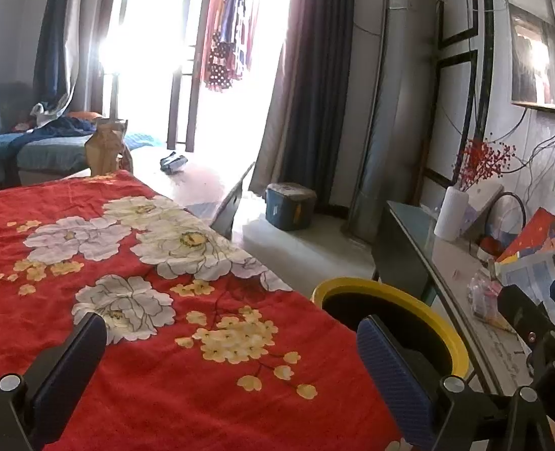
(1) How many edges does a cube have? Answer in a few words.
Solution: Twelve edges
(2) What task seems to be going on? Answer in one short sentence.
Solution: No clear task is visible; the empty gripper is just facing the room.
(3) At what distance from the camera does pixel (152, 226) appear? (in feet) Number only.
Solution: 1.5
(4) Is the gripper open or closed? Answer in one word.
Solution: Open
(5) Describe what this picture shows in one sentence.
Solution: A room with a surface covered in red floral fabric, a round yellow-rimmed container beside it, a cluttered side table on the right, and bright windows with dark curtains in the background.
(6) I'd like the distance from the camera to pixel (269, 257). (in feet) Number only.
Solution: 5.5
